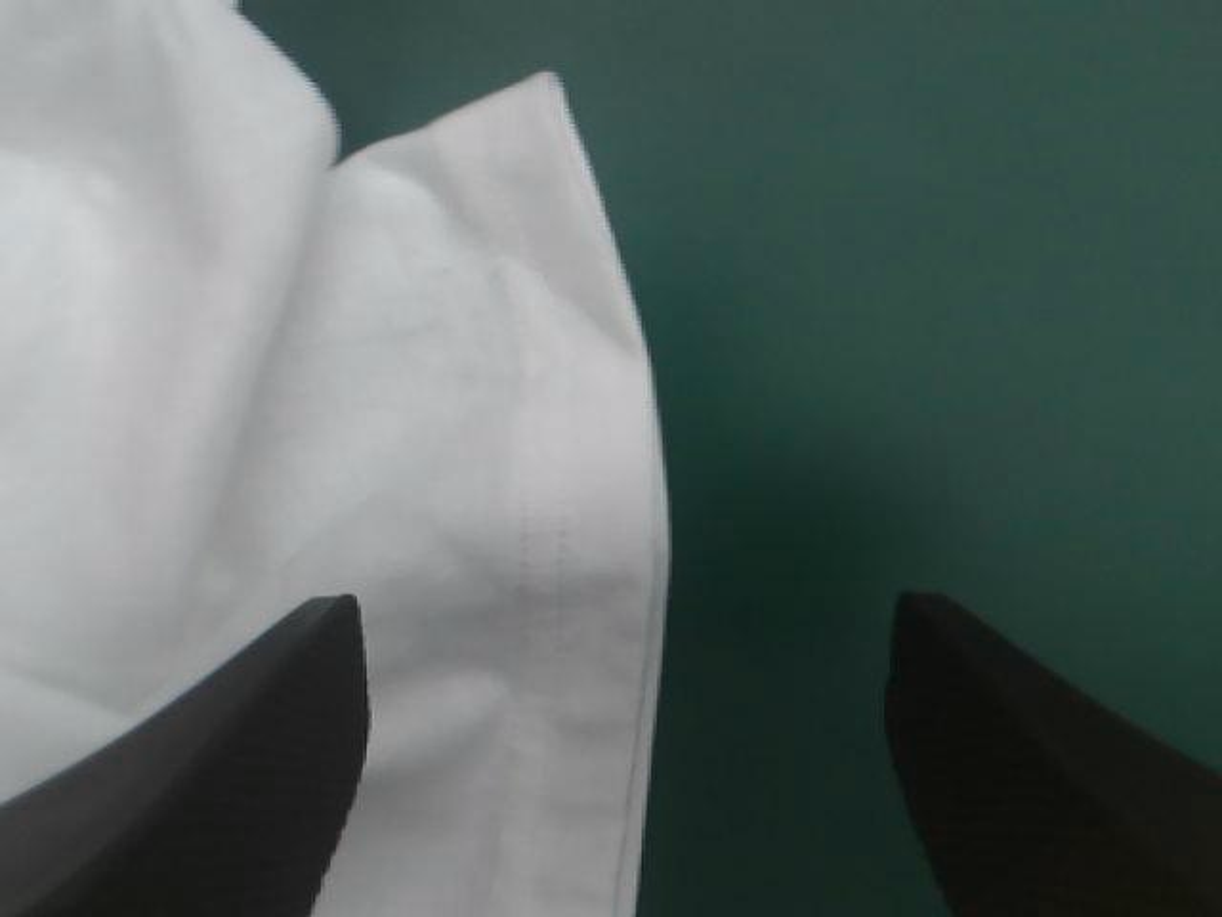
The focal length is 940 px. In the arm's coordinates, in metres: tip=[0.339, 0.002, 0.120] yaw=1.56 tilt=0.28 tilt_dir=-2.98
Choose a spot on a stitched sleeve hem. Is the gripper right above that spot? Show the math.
Stitched sleeve hem: at (575, 554)
Going straight down, the gripper lands at: (627, 577)
Gap right in the image: about -0.009 m
Gap up in the image: about 0.004 m
Image right, in the arm's axes = (cos(yaw), sin(yaw)) = (cos(1.56), sin(1.56)) = (0.011, 1.000)
Image up, in the arm's axes = (-sin(yaw), cos(yaw)) = (-1.000, 0.011)
Move = gap right * image right + gap up * image up = -0.009 * (0.011, 1.000) + 0.004 * (-1.000, 0.011) = (-0.004, -0.009) m
New position = tip + move = (0.339, 0.002) + (-0.004, -0.009) = (0.335, -0.007) m
Distance to move = sqrt((-0.004)^2 + (-0.009)^2) = 0.010 m
Lined up (within 0.02 m)? 0.010 < 0.02, so yes
